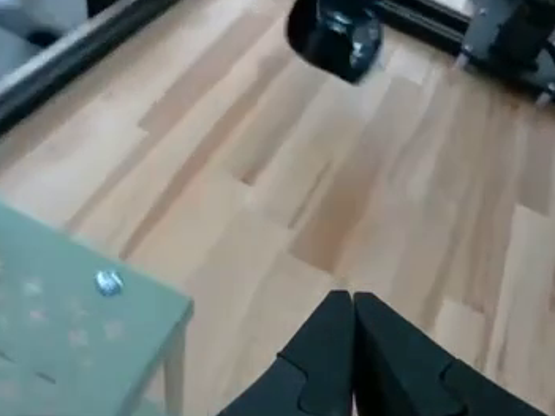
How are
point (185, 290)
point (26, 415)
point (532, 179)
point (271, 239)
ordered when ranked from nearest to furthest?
point (26, 415), point (185, 290), point (271, 239), point (532, 179)

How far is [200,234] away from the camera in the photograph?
0.391 m

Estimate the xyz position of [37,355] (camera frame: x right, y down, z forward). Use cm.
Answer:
(-7.7, 4.7, 16.6)

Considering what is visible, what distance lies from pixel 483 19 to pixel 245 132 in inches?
15.09

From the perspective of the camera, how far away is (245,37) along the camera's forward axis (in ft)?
1.849

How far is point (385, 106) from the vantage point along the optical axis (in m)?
0.536

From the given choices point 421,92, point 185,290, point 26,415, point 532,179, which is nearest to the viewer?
point 26,415

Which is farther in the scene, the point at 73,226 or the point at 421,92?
the point at 421,92

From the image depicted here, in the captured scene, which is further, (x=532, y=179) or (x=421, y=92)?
(x=421, y=92)

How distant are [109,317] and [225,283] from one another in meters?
0.192

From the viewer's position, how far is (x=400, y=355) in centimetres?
7.4

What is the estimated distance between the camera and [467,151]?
51.7 cm

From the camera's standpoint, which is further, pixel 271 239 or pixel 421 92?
pixel 421 92

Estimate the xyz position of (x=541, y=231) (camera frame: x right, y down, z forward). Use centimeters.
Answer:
(24.9, 2.2, 46.5)

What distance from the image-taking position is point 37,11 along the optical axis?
1984mm

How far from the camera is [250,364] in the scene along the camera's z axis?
33.4 centimetres

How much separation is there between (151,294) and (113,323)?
1.7cm

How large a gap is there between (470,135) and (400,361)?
1.673 feet

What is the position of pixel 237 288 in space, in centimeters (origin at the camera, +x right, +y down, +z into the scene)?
(-2.8, 5.8, 36.8)

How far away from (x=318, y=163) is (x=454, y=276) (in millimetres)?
154

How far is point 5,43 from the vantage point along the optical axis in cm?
183.7

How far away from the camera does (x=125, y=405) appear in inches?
6.42

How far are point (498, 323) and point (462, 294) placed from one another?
35 millimetres
